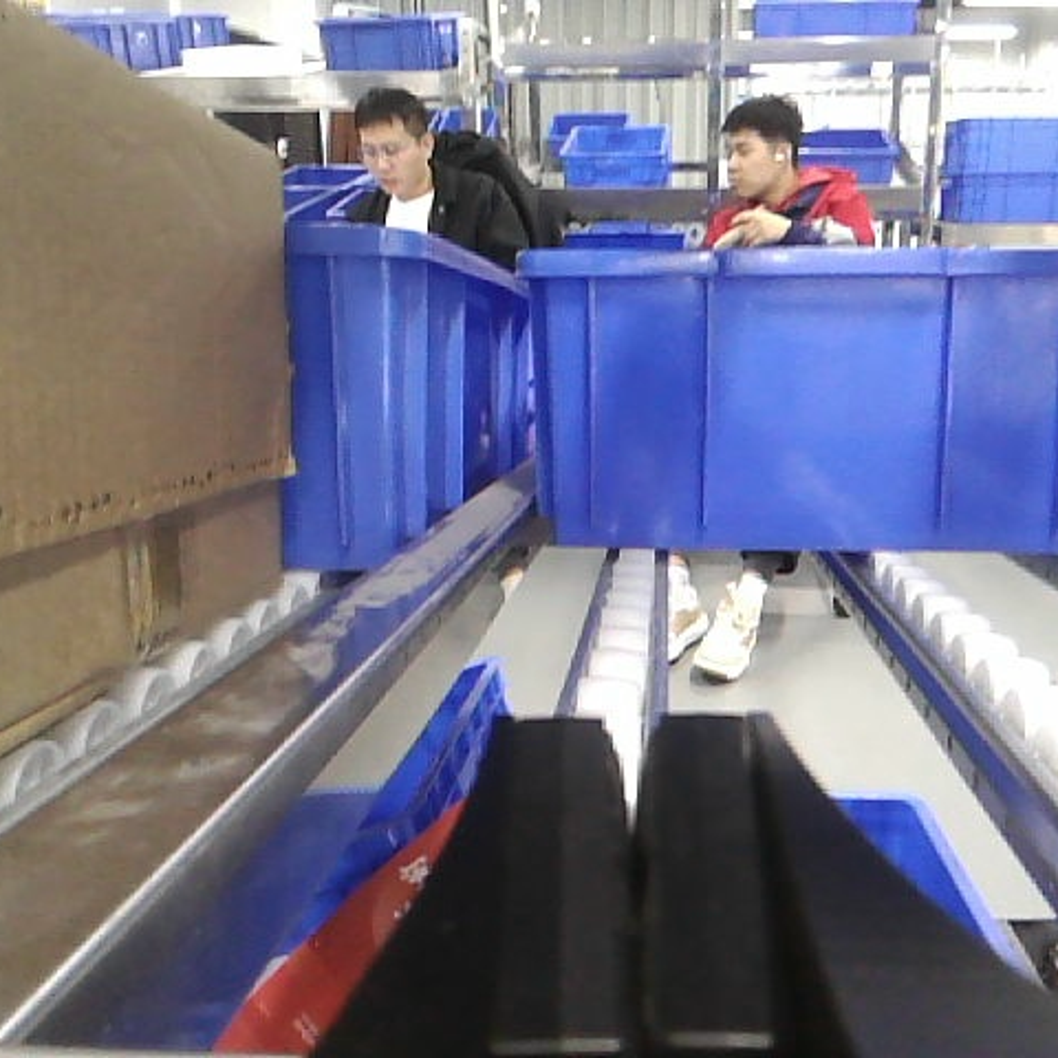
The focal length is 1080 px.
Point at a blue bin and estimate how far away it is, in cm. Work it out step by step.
Location: (792, 397)
Opposite edges: (833, 548), (835, 250)
Apparent span = sqrt((835 - 833)^2 + (548 - 250)^2) = 298 px
Real span: about 17.1 cm
Depth = focal length * real span / apparent span = 1080 * 17.1 / 298 = 62.0 cm
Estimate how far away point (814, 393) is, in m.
0.62
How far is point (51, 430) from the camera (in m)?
0.33
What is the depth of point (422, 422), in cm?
57.1
